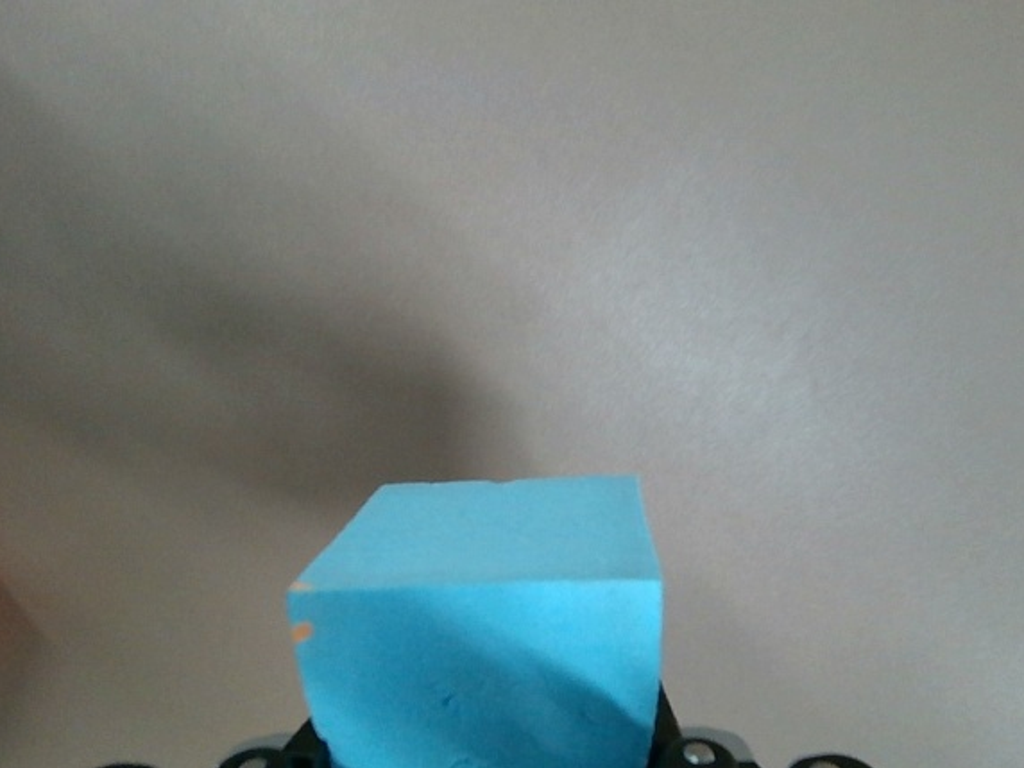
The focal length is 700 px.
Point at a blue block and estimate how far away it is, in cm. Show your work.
Position in the image: (475, 622)
Edges: (299, 667), (657, 667)
Apparent size = 657 - 299 = 358 px
Actual size ~ 6.0 cm
Distance from the camera = focal length * actual size / apparent size = 700 * 6.0 / 358 = 11.7 cm
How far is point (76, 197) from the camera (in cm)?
24.2
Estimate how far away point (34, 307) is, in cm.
24.9
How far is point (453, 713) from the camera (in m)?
0.12
